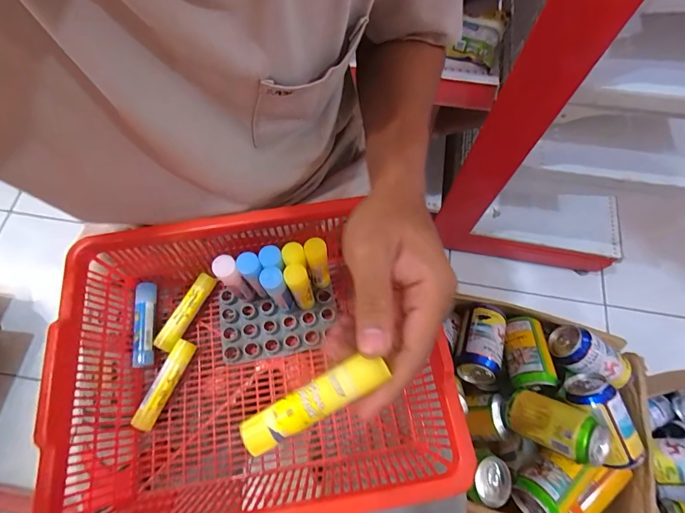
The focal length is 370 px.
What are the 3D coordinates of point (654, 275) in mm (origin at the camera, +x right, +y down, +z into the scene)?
(854, 51, 1018)

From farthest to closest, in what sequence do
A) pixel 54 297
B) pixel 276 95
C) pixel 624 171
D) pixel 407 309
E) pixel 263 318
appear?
1. pixel 54 297
2. pixel 624 171
3. pixel 263 318
4. pixel 276 95
5. pixel 407 309

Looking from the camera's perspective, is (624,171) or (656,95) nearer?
(656,95)

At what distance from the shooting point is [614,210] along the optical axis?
0.94 meters

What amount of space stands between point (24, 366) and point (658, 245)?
166.7 centimetres

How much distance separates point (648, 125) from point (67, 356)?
92.3 cm

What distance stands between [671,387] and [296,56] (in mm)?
784

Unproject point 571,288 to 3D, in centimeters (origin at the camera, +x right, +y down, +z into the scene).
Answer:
(61.9, 8.7, 100.6)

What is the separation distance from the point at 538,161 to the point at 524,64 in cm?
22.1

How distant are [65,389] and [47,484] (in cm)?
6.0

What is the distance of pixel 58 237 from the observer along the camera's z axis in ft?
3.62

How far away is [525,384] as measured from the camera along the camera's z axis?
0.55 m

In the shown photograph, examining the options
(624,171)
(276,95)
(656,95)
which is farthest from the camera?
(624,171)

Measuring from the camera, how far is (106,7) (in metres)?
0.19

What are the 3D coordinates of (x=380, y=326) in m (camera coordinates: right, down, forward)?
(0.020, 0.036, 0.192)

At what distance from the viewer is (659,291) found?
3.255 feet

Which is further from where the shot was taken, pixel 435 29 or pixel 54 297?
pixel 54 297

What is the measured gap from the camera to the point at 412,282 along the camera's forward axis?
0.20 m

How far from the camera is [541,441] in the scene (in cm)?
49.7

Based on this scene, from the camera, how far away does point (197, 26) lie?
20.2 centimetres

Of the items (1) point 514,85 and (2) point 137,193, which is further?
(1) point 514,85

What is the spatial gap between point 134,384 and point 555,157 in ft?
2.31

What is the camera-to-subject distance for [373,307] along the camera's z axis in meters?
0.19
